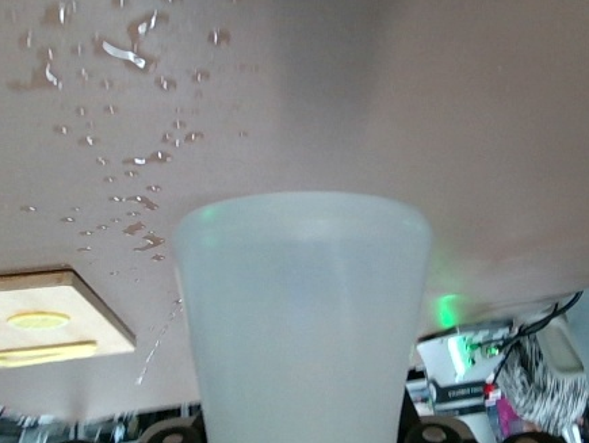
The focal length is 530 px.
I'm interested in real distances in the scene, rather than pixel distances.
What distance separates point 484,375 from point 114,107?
43.38 inches

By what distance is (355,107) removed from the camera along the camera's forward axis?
1.073ft

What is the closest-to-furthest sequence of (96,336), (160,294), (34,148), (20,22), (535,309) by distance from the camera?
(20,22) < (34,148) < (160,294) < (96,336) < (535,309)

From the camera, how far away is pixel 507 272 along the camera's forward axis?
0.778 metres

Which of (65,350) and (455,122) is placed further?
(65,350)

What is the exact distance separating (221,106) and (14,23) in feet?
0.361

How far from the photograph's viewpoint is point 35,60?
26.1cm

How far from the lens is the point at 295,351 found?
0.115 m

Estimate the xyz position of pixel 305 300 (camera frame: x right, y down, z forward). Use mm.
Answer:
(3, 17, 114)

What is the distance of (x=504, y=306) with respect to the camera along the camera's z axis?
1029 mm

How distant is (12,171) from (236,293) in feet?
0.957

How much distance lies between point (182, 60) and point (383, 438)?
0.214m

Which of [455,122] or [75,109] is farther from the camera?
[455,122]

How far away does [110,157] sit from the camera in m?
0.348

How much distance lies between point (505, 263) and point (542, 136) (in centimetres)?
37.9

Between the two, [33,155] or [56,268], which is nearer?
[33,155]

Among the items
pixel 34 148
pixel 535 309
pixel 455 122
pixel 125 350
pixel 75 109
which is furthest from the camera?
pixel 535 309

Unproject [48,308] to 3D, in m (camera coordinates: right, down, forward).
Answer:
(-0.252, 0.089, 0.570)

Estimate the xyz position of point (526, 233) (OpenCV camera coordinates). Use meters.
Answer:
(0.281, 0.015, 0.612)

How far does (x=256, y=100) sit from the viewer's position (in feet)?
1.014

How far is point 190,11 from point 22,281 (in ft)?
1.206

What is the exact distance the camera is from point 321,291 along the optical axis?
11.4 cm

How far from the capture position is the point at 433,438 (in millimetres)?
114
